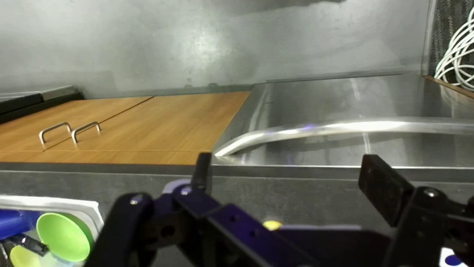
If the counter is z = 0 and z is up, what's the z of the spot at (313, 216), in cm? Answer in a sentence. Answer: It's 0.0 centimetres up.
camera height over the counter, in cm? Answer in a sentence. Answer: The camera is at 36.8 centimetres.
